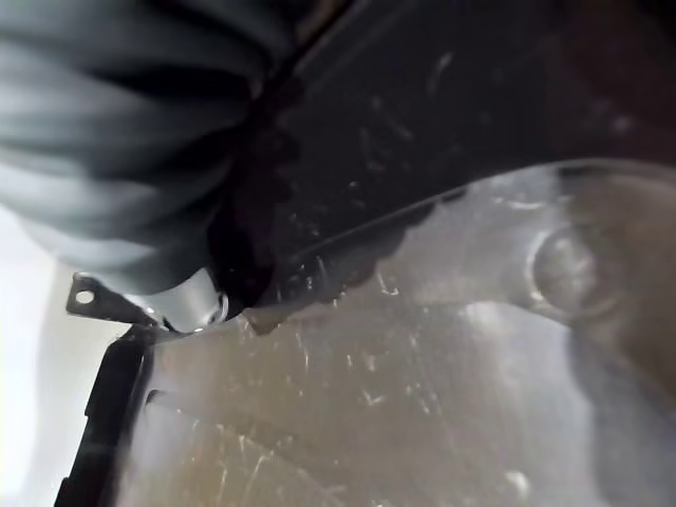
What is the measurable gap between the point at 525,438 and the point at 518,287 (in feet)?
0.108

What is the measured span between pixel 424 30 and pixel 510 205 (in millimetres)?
58

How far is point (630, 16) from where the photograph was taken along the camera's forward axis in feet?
0.282

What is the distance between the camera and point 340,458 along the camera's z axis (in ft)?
0.315

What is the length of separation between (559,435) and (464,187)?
6.0cm

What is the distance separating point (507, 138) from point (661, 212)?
0.115ft

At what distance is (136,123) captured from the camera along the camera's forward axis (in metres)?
0.078

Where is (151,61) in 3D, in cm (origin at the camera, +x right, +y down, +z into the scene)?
(-3.9, -4.7, 7.6)

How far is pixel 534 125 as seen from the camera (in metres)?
0.092

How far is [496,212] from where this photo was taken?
0.273 ft

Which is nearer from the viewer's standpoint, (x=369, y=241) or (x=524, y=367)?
(x=524, y=367)

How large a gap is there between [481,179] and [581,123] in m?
0.040

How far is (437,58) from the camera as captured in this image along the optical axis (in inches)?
3.97

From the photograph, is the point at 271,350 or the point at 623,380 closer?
the point at 623,380

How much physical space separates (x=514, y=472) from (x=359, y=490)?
40 mm

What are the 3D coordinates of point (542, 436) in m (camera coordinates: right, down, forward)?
(0.046, 0.035, 0.070)

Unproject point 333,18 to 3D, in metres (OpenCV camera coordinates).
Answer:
(0.003, -0.072, 0.096)

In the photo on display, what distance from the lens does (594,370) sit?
2.66 inches

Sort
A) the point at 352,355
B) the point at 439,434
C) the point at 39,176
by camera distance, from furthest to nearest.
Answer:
the point at 352,355
the point at 439,434
the point at 39,176

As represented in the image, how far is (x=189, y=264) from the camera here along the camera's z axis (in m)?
0.089

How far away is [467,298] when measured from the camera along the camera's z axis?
3.39 inches

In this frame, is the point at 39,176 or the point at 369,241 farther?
the point at 369,241

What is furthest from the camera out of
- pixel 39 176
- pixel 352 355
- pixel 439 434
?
pixel 352 355
